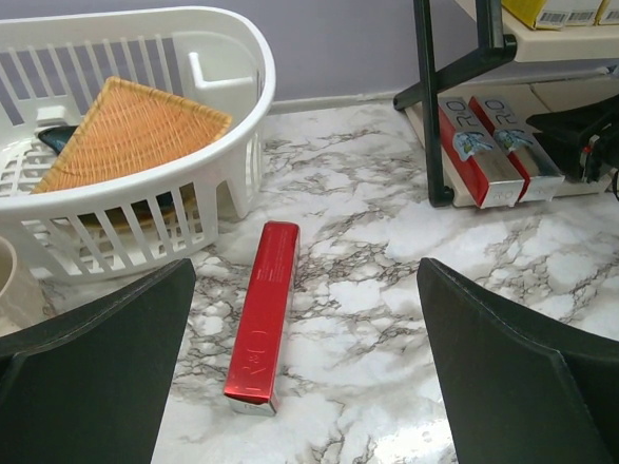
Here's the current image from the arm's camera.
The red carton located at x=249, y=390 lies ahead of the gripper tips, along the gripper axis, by 0.03 m.
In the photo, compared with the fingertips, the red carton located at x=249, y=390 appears lower.
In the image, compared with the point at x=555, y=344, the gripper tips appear higher.
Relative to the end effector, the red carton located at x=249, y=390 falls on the left.
